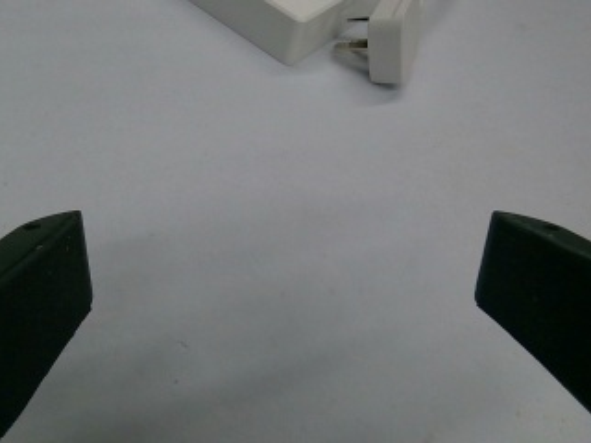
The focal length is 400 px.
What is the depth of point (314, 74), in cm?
20.0
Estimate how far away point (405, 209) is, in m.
0.164
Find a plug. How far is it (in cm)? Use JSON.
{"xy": [390, 43], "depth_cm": 18.3}
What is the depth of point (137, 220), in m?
0.138
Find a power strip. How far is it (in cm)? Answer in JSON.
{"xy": [290, 26], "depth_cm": 18.6}
